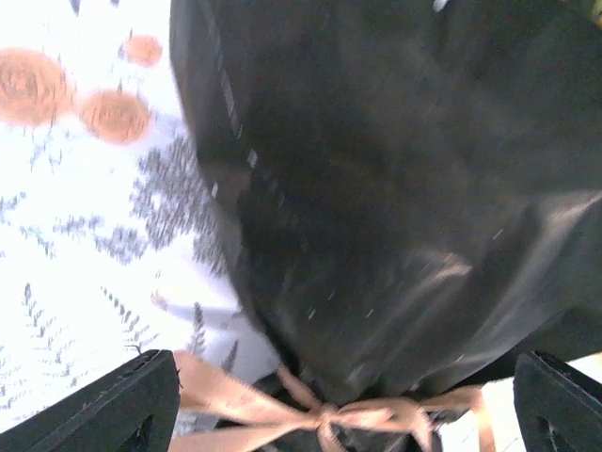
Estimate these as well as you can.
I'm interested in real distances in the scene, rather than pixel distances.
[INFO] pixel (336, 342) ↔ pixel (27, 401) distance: 134 mm
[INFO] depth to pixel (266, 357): 211 mm
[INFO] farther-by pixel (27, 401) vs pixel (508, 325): 52 mm
